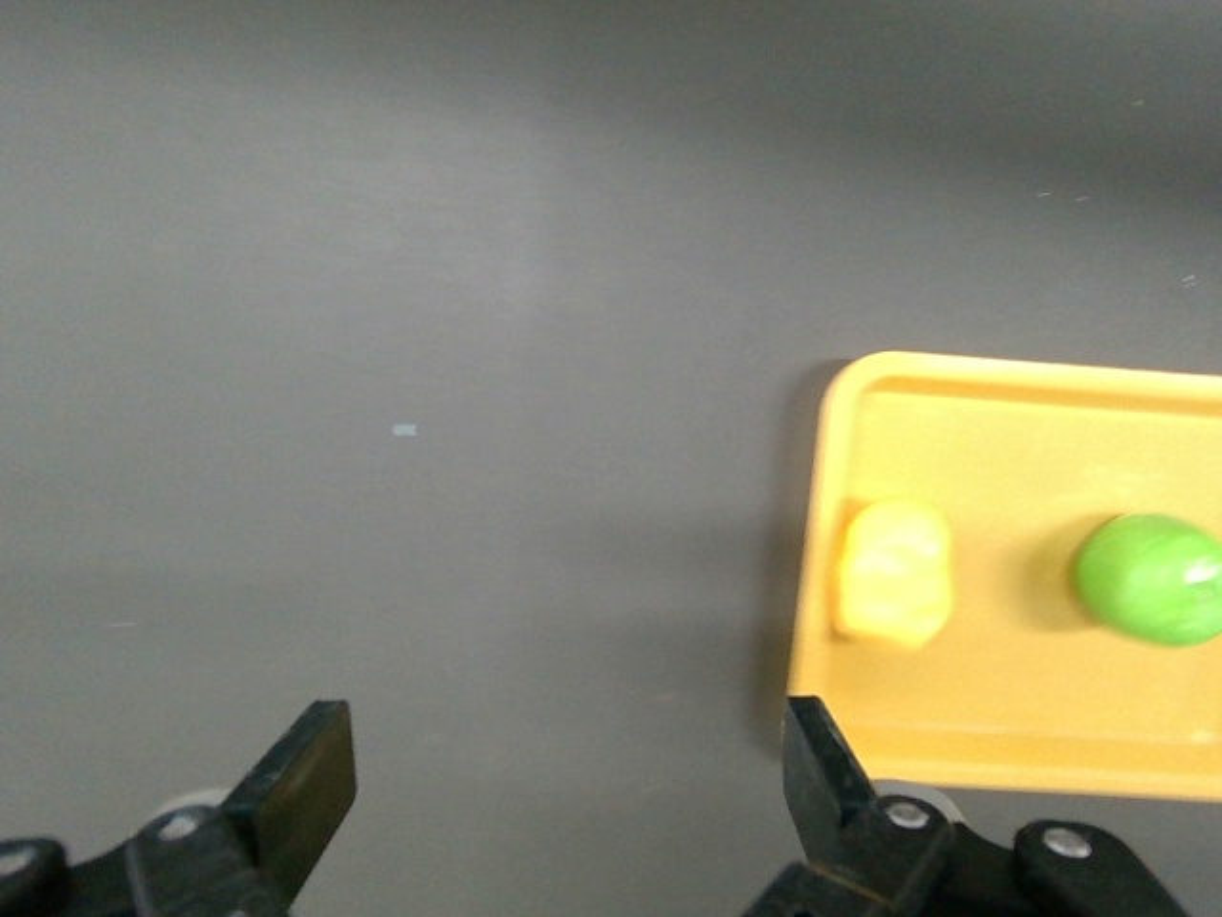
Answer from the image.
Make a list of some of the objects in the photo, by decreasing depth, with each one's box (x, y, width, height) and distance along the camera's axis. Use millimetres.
1. yellow plastic tray: [789, 353, 433, 447], 477 mm
2. green lime: [1073, 514, 149, 132], 414 mm

